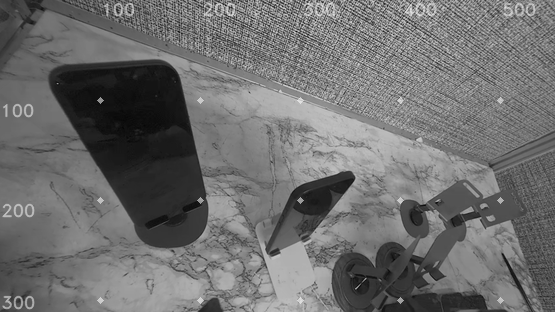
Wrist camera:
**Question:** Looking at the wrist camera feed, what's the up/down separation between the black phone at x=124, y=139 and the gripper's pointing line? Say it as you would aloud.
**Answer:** Forty-four millimetres up.

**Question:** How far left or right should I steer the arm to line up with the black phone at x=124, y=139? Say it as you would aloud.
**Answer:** One hundred thirty-nine millimetres to the left.

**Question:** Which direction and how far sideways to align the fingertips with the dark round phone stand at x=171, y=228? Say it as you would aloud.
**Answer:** One hundred seventy-six millimetres to the left.

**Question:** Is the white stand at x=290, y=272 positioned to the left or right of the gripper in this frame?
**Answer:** Left.

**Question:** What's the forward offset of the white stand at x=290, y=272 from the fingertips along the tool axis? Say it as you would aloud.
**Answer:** One hundred seventy-two millimetres.

